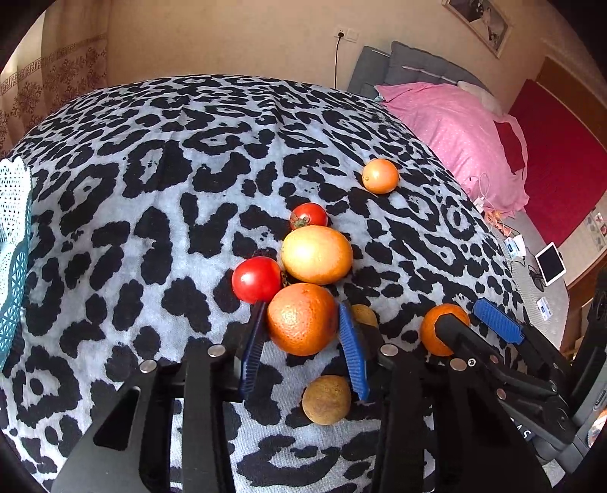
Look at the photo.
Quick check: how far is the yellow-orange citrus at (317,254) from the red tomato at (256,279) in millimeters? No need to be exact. Roughly 37 mm.
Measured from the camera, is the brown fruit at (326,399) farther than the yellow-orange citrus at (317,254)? Nope.
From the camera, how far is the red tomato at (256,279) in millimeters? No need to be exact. Roughly 120 mm.
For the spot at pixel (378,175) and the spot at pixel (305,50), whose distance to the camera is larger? The spot at pixel (305,50).
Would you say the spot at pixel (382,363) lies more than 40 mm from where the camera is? Yep.
